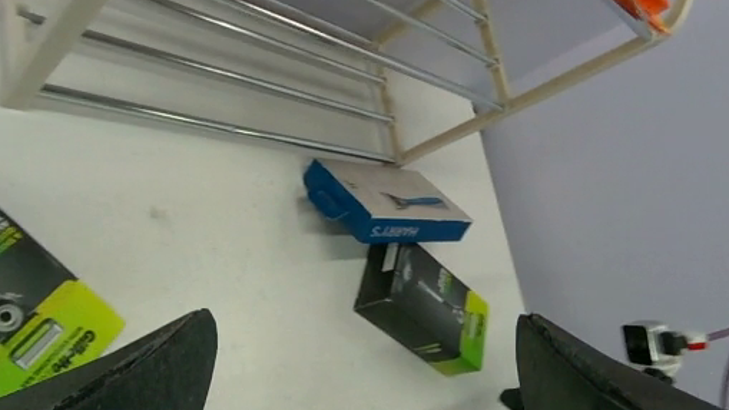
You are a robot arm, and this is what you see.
left or right of the jaws: the metal rail at (50,92) -> Left
What's the approach distance from the fingertips to the metal rail at (50,92) (centimetres)? -> 28.1 centimetres
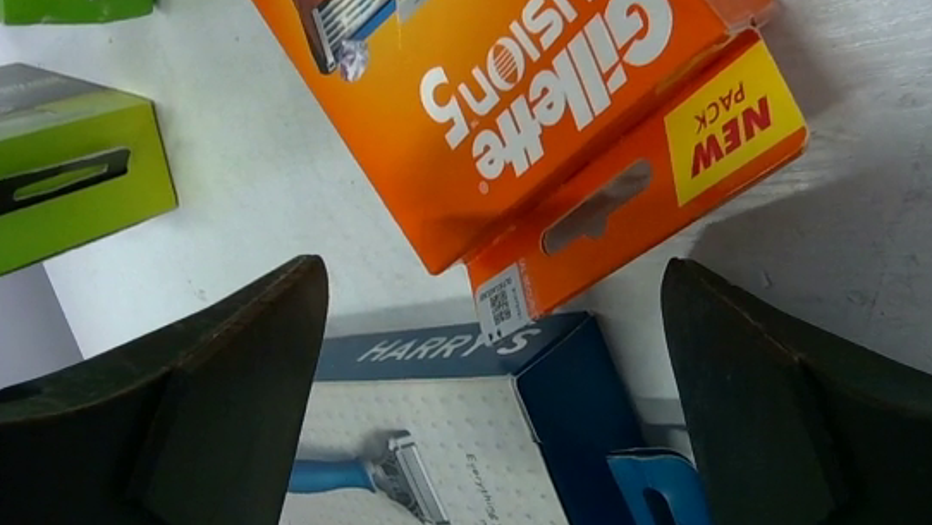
left or right of the jaws: the green box at (57,159) -> Left
What's the approach distance from the fingertips to the green box at (57,159) (centimetres)? -> 10.4 centimetres
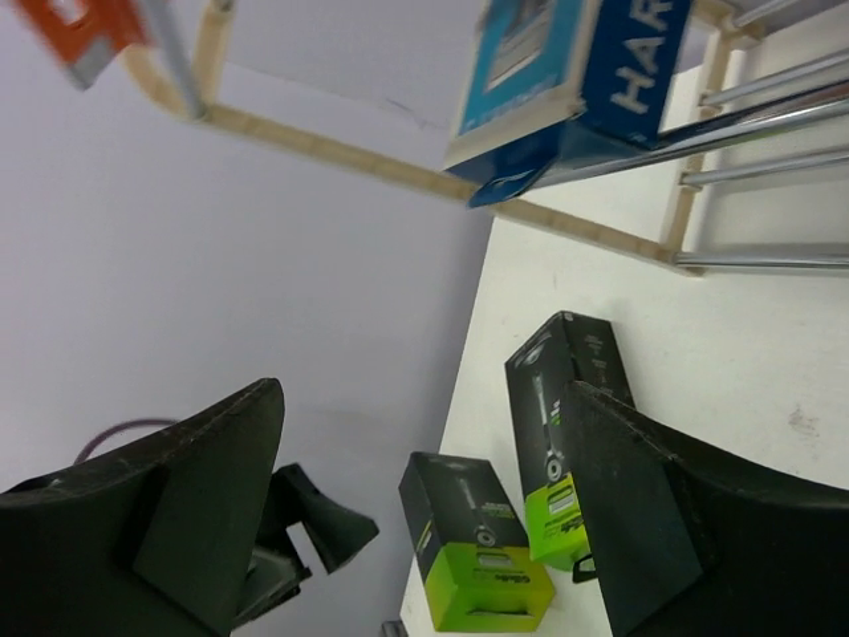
left or right of the jaws: the bright blue pack -> Right
What's the approach distance from the fingertips to the green box at (484,587) (centimetres)? -> 2.6 centimetres
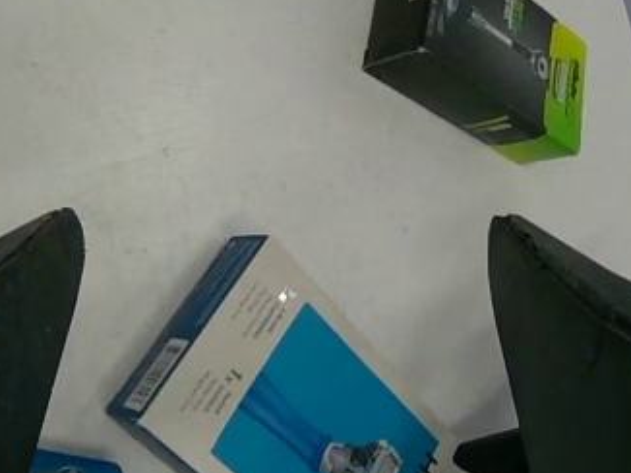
left or right of the jaws: the bright blue pack at (260,392) -> Left
What's the approach distance from the fingertips to the bright blue pack at (260,392) (centimetres)? -> 6.0 centimetres
